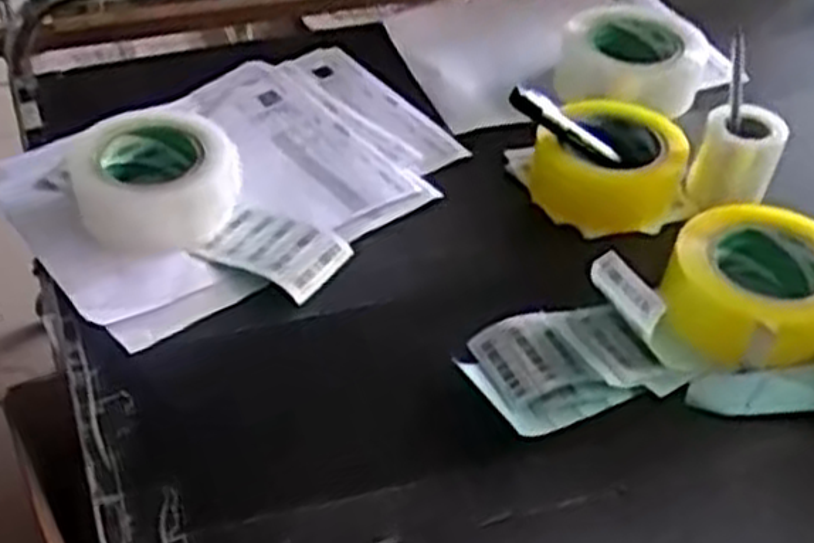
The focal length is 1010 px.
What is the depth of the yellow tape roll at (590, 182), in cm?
80.5
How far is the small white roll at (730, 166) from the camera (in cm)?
79.2
